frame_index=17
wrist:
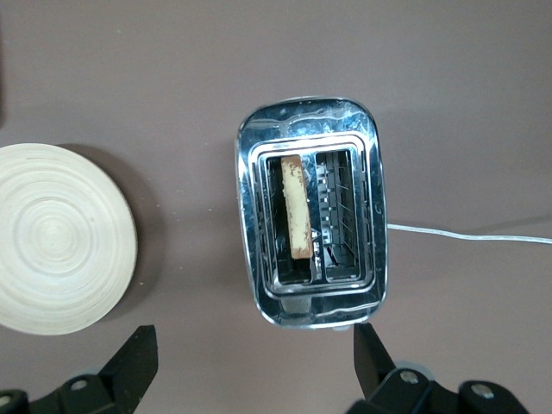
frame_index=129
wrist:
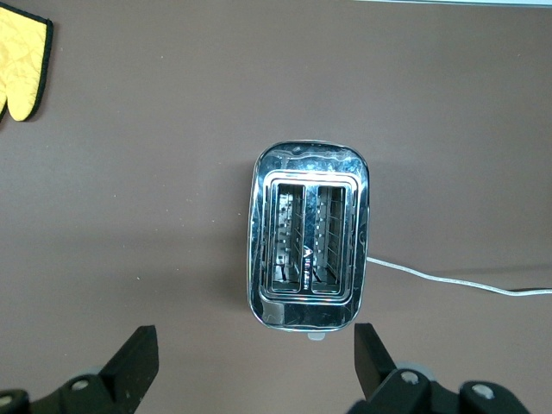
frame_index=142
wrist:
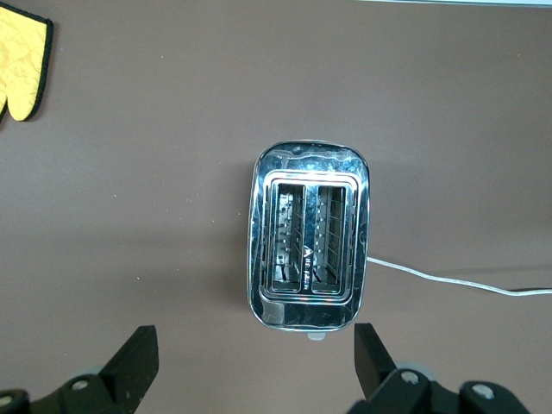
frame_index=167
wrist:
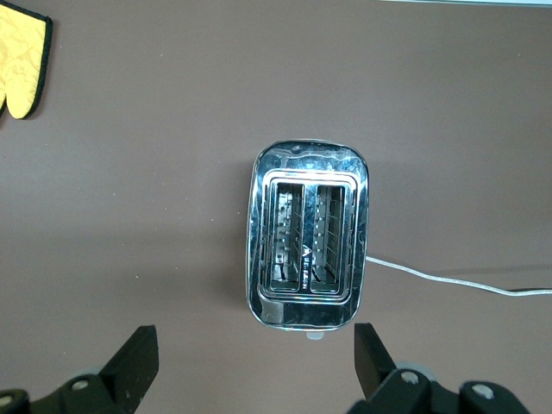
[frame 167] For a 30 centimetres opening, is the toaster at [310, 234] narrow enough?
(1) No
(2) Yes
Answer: (2) Yes
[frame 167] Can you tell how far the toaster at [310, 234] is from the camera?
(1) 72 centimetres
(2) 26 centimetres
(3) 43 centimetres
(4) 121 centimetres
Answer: (3) 43 centimetres
